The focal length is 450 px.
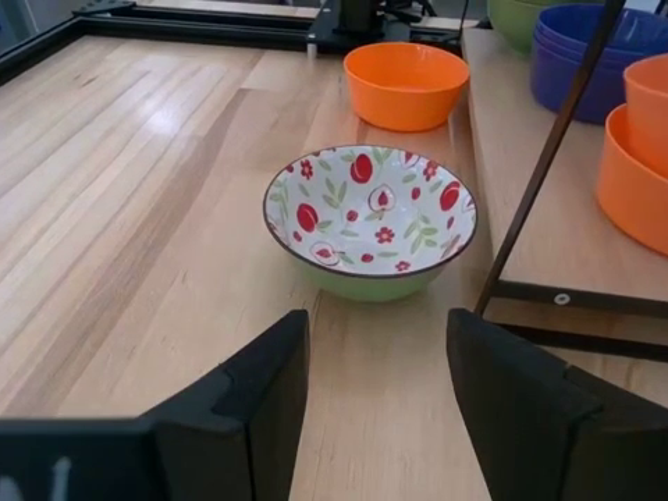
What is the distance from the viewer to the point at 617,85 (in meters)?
0.32

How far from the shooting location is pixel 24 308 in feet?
0.87

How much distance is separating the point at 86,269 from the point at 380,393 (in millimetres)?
201

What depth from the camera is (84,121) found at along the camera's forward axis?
42.8 centimetres

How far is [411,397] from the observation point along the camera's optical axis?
22.9 cm

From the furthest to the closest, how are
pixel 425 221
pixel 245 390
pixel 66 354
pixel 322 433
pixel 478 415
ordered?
pixel 425 221, pixel 66 354, pixel 322 433, pixel 478 415, pixel 245 390

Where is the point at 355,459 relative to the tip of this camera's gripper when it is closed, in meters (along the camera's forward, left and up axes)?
(0.096, 0.002, -0.076)

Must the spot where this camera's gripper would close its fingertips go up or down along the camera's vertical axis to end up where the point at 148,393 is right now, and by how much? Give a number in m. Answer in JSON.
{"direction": "down", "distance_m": 0.052}

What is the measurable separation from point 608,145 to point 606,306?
0.09m

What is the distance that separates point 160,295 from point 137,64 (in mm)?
373

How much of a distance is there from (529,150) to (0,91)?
1.696 feet

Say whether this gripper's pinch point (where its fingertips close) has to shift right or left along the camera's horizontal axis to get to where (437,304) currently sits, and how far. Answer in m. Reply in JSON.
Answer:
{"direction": "right", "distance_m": 0.051}

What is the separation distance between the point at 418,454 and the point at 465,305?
9.9 cm

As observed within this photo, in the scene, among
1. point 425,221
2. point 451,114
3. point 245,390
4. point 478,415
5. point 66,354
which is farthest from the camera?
point 451,114

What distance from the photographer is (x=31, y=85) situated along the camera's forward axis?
0.48 meters

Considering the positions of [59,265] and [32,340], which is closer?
[32,340]

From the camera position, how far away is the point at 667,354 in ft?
0.82

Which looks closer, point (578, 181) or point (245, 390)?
point (245, 390)

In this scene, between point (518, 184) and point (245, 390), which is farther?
point (518, 184)

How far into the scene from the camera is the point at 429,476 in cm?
20.0

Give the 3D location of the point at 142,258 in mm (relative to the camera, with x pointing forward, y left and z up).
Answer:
(297, 126, -5)

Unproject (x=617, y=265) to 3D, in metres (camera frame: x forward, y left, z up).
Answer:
(0.237, -0.151, -0.008)

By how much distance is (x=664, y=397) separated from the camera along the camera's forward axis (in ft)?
0.76

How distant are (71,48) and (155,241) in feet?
1.33

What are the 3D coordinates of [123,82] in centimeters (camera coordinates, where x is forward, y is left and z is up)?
(49.2, 22.9, 18.2)

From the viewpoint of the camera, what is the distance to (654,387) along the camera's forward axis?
23.5 centimetres

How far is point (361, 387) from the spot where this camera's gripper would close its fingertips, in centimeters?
13.3
